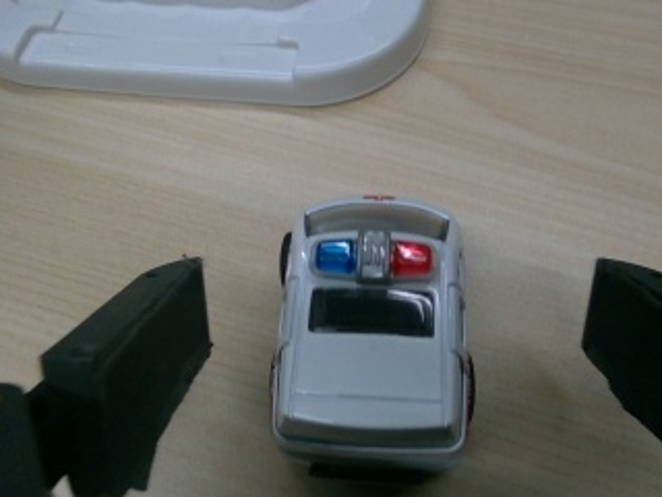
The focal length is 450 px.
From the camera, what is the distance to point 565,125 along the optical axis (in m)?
0.14

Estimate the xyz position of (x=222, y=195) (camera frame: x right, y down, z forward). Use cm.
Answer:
(-3.2, -1.6, 13.5)

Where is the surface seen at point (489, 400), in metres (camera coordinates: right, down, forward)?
(0.037, 0.036, 0.104)

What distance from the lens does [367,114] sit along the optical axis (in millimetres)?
144

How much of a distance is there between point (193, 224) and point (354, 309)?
0.06 metres

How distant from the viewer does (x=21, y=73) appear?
0.16 metres

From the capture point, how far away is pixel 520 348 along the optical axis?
0.356 ft

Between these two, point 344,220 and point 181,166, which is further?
point 181,166

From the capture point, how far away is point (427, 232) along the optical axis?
0.11 meters

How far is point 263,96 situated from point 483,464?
12.1 cm

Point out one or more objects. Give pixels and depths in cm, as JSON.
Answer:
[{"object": "car", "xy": [371, 342], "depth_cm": 9.0}]

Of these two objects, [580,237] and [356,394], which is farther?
[580,237]

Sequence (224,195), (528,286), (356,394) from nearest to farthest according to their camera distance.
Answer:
(356,394) < (528,286) < (224,195)

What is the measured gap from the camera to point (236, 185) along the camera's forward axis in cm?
13.6

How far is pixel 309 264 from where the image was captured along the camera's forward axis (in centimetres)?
9.3

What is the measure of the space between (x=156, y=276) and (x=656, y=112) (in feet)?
0.50

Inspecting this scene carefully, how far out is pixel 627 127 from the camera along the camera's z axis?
0.13 metres

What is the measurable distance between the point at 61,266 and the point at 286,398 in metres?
0.08
